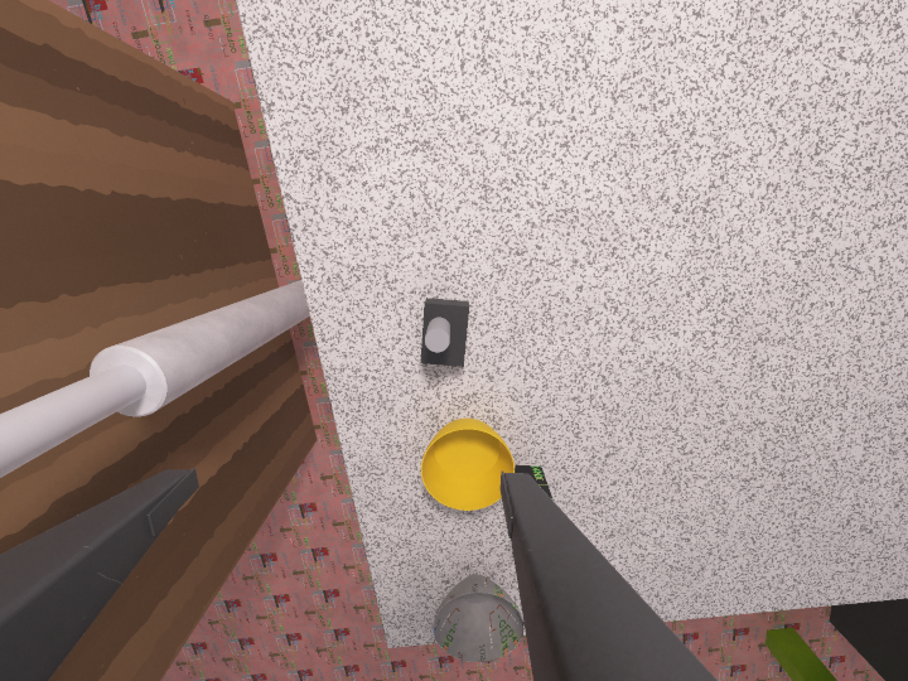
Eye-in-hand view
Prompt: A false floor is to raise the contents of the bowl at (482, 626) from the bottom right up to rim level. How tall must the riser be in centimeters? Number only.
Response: 6

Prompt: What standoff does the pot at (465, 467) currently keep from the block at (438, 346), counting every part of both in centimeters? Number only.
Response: 7

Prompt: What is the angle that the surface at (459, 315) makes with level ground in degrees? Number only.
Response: 0

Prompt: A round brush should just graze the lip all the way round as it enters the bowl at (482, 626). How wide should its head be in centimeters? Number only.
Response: 11

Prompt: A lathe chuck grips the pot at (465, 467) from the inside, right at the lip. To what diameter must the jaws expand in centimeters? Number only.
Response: 11

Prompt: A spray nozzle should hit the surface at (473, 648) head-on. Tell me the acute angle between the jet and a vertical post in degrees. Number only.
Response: 67

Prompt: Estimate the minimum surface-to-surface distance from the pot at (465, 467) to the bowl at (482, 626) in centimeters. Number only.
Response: 11

